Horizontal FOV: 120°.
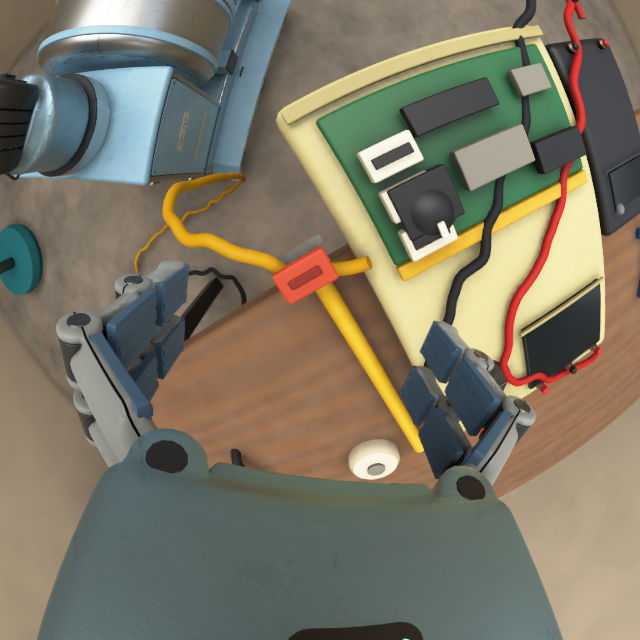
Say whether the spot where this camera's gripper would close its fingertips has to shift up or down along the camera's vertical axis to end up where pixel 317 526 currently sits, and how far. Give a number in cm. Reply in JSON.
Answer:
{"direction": "down", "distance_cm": 2.4}

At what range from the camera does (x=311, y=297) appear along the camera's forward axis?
0.365m

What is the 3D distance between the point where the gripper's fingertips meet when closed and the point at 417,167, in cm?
20.2

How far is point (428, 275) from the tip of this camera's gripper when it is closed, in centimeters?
20.5

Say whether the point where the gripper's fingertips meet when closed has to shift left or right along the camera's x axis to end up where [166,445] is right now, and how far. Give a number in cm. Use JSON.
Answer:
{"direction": "left", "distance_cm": 2.0}

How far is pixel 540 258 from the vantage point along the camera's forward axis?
289mm

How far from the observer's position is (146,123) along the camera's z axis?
1.281 feet

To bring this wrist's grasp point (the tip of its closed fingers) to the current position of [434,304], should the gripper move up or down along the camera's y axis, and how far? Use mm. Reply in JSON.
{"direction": "up", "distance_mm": 25}

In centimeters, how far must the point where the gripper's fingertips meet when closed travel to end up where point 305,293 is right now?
14.2

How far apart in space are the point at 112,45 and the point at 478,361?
64.4cm

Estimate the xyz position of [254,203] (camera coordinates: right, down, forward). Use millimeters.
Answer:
(-236, -420, 1031)

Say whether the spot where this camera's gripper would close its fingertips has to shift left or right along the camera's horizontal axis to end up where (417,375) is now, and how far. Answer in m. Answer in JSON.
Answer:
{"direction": "right", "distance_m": 0.058}

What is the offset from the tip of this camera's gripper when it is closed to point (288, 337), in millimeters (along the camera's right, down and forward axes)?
(-33, 15, 240)

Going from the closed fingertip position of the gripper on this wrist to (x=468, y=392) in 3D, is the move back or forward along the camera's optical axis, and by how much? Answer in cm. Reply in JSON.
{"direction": "back", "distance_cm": 4.1}

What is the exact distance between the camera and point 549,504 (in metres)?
1.038

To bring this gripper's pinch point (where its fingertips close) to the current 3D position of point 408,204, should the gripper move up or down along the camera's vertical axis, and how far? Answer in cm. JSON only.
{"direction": "up", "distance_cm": 10.6}

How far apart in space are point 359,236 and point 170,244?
1.032m

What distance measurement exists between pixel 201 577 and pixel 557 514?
177.8 cm

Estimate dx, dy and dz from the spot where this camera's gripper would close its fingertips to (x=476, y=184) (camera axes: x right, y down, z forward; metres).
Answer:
(0.151, -0.132, 0.088)

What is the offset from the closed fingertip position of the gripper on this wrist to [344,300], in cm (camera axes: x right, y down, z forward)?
(3.7, -3.1, 22.0)
